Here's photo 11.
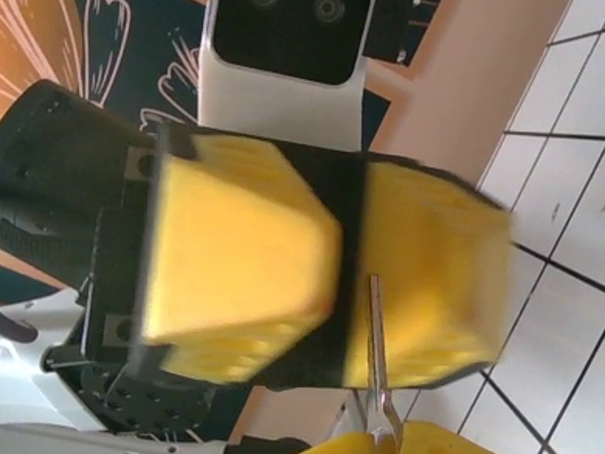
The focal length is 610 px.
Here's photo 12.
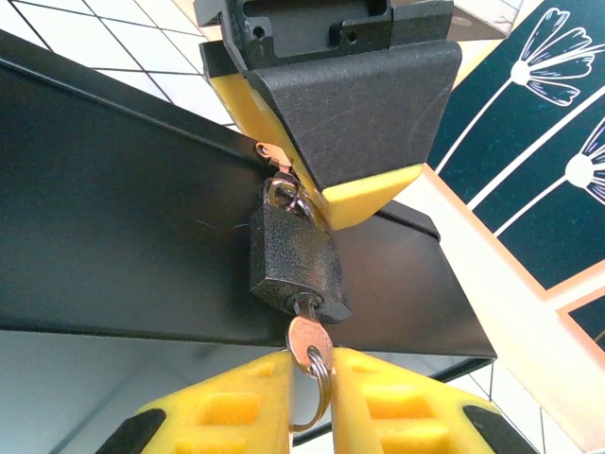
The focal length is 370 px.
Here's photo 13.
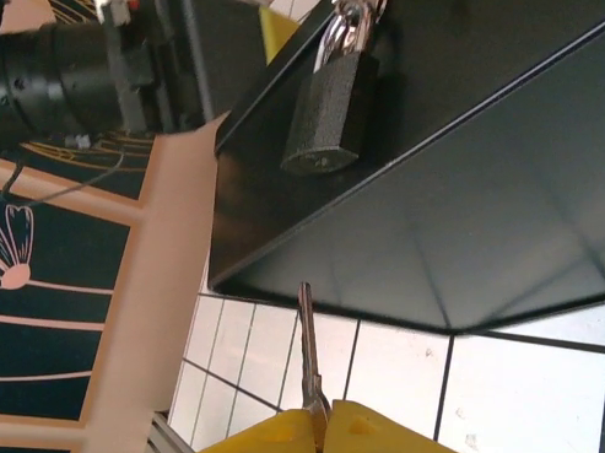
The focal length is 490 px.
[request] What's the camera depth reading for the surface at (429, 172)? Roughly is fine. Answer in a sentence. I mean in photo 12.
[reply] The scene depth at the surface at (429, 172) is 57cm.
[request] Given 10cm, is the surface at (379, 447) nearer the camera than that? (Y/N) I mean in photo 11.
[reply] Y.
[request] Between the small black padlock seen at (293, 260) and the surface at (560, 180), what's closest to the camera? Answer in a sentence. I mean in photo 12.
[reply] Checking the small black padlock seen at (293, 260) against the surface at (560, 180), the one with less depth is the small black padlock seen at (293, 260).
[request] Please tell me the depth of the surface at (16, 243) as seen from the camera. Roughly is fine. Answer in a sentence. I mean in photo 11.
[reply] The image puts the surface at (16, 243) at a depth of 25cm.
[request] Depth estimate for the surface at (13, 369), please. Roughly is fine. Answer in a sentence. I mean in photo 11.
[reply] The estimated depth of the surface at (13, 369) from the camera is 31cm.
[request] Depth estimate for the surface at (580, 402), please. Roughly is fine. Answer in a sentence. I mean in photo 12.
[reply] The range from the camera to the surface at (580, 402) is 56cm.
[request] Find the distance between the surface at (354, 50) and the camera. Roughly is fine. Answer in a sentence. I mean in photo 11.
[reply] The distance from the camera to the surface at (354, 50) is 17cm.
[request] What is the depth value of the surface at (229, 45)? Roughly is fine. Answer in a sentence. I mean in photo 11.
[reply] The distance between the camera and the surface at (229, 45) comes out to 17cm.
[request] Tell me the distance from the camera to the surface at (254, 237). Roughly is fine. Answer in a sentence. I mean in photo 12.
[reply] In camera coordinates, the surface at (254, 237) has a depth of 11cm.
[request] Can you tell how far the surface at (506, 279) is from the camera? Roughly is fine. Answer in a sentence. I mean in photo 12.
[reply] The camera is separated from the surface at (506, 279) by 56cm.
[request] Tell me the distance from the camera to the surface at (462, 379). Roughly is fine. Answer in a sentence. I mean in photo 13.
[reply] The camera is separated from the surface at (462, 379) by 29cm.
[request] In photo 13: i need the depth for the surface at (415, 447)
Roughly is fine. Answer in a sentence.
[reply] The surface at (415, 447) is at a depth of 7cm.
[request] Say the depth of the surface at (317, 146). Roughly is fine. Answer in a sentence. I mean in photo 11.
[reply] The surface at (317, 146) lies at roughly 17cm from the camera.
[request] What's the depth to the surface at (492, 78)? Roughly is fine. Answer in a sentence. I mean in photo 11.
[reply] From where the picture was taken, the surface at (492, 78) is about 68cm away.
